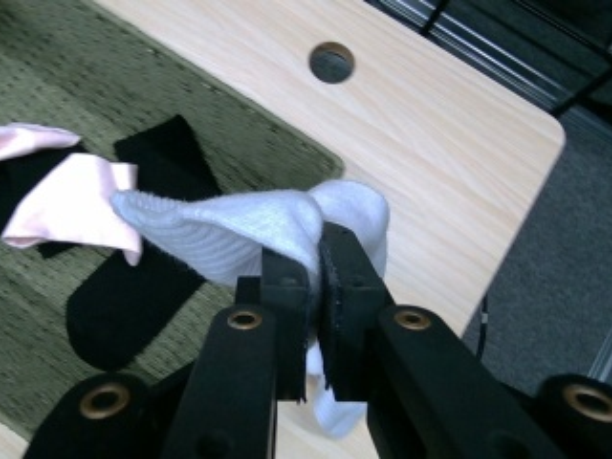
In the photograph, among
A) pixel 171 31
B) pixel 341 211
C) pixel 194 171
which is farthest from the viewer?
pixel 171 31

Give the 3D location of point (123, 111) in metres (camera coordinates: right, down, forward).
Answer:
(-0.180, -0.116, 0.393)

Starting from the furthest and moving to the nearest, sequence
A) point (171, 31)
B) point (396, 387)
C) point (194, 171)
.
1. point (171, 31)
2. point (194, 171)
3. point (396, 387)

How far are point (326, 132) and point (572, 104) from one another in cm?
101.1

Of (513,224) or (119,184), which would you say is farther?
(513,224)

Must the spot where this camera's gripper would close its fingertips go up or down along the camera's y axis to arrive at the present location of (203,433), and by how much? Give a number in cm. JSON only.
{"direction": "down", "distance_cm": 1.8}

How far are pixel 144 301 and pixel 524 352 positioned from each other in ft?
3.380

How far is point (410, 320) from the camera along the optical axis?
0.076 m

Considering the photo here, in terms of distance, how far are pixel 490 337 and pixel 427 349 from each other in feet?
3.716

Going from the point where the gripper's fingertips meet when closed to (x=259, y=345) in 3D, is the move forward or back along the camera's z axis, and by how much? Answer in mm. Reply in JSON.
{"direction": "back", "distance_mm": 47}

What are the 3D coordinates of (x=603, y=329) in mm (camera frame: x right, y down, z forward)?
(750, 255, 1119)

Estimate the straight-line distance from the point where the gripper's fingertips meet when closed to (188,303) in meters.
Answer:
0.283

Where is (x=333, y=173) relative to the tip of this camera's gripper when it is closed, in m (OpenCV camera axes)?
(0.020, -0.046, 0.181)

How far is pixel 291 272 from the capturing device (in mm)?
87

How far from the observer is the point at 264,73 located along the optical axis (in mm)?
427

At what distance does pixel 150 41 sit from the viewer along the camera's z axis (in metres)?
0.293

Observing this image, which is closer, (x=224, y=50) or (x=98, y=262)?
(x=98, y=262)

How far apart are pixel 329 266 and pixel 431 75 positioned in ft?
1.378

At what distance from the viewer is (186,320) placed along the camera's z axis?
0.365 meters

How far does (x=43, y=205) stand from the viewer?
33.2cm

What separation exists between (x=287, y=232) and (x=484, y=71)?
1293 millimetres

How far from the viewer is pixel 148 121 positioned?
0.395m

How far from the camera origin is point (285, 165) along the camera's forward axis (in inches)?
13.43

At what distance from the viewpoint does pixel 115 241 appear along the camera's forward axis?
0.340 m

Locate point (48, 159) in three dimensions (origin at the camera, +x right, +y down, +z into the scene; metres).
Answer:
(-0.233, -0.063, 0.356)

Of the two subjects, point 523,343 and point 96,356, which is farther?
point 523,343

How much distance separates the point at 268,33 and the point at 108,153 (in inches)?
8.20
